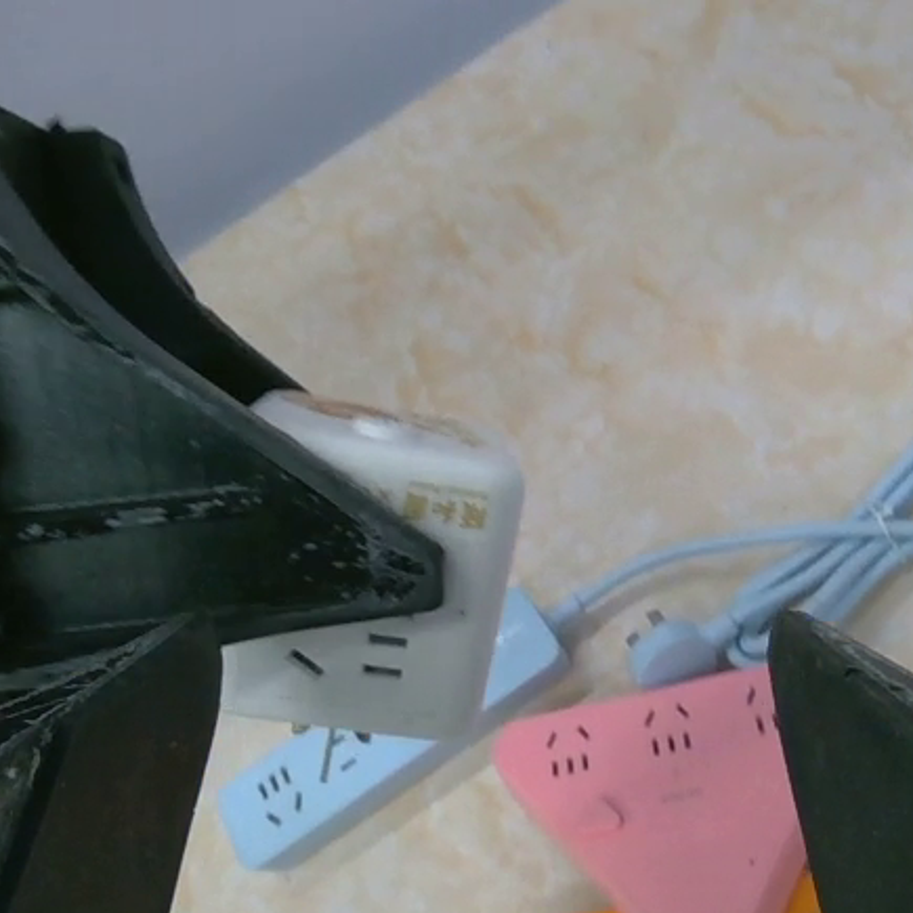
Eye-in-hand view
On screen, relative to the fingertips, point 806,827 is lower.
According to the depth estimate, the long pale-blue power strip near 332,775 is 41 cm from the camera.
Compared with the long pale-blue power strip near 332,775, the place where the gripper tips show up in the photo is higher.
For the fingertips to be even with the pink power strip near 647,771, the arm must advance 7 cm.
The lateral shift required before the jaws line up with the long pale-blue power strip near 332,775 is 8 cm to the left.
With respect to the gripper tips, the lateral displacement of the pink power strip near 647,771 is 5 cm to the right.
